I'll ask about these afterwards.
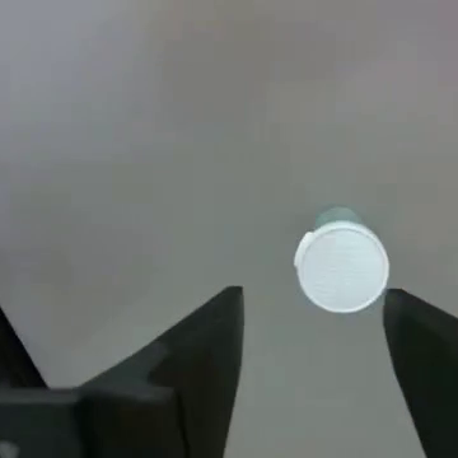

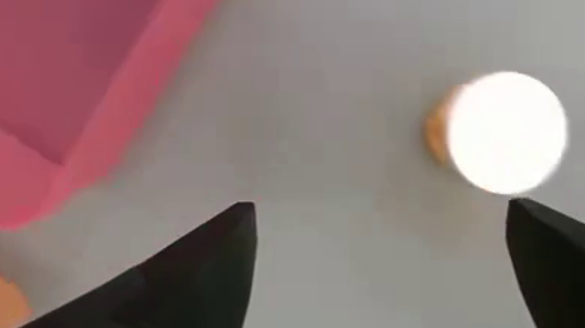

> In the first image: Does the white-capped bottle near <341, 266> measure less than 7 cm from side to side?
Yes.
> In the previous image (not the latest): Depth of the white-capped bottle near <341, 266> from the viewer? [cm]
Around 12.6 cm.
